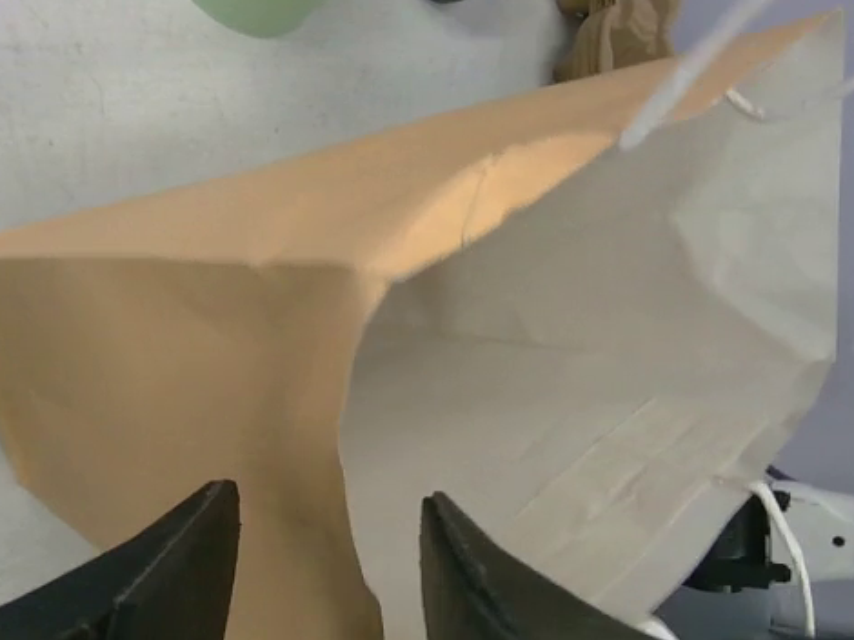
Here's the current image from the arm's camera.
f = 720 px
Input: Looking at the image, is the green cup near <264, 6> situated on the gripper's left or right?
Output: The answer is left.
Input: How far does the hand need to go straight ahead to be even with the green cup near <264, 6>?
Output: About 33.6 cm, forward only.
